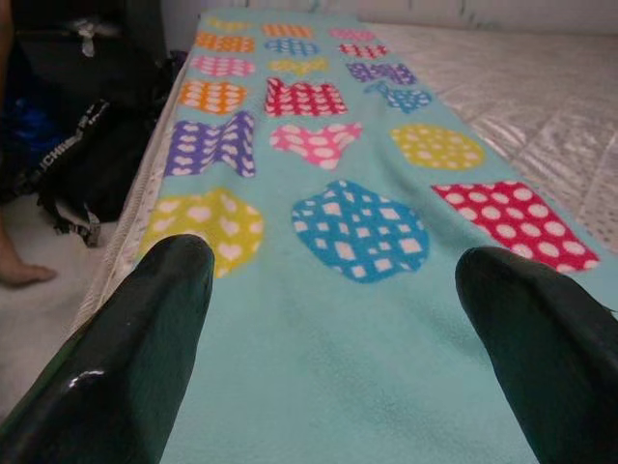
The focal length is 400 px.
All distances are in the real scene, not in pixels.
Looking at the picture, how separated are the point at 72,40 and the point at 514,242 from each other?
3.455 ft

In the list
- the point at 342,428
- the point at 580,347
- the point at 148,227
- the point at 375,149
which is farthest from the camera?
the point at 375,149

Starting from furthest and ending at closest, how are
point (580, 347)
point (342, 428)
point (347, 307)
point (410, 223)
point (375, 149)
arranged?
point (375, 149), point (410, 223), point (347, 307), point (342, 428), point (580, 347)

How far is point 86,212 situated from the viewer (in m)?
0.964

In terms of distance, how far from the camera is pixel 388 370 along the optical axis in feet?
0.791

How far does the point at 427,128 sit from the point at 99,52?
836 mm

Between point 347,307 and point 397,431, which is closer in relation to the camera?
point 397,431

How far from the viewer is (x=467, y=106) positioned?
705 mm

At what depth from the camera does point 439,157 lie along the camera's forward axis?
51.7cm

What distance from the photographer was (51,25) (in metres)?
0.909

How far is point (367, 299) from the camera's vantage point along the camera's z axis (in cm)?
29.9

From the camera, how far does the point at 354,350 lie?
10.05 inches

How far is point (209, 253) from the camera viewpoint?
100 mm

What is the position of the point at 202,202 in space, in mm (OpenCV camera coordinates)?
(-102, -25, 366)

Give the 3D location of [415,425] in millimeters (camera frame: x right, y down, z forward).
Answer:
(58, 110, 217)

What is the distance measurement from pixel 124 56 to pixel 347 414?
104.5cm

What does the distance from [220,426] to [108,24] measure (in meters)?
1.023

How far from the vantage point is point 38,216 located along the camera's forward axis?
39.85 inches

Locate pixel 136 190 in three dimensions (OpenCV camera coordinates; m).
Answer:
(-0.181, -0.039, 0.405)

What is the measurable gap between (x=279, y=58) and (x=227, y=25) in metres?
0.298

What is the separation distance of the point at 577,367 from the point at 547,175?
0.539m

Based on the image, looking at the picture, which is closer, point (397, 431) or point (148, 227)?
point (397, 431)

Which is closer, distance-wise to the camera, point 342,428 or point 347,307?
point 342,428
